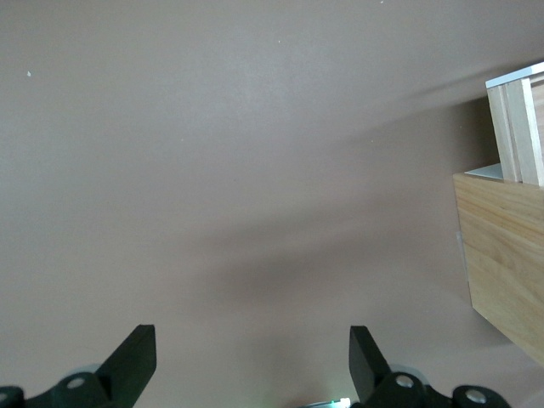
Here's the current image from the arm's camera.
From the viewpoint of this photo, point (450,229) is 57.8cm away.
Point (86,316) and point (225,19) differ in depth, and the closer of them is point (225,19).
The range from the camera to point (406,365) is 63.3cm.
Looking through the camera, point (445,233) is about 57.9cm away.
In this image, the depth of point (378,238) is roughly 58.2cm.
